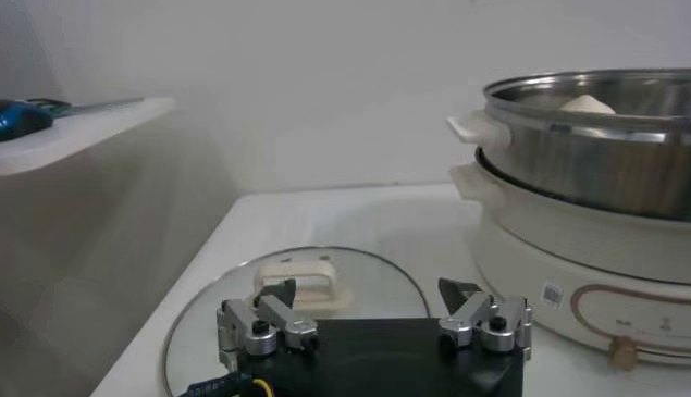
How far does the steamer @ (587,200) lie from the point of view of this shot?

Around 27.3 cm

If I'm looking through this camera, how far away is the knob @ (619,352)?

Around 29.2 cm

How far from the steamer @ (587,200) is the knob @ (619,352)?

Around 13.5 cm

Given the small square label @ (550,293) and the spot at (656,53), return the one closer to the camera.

The small square label @ (550,293)

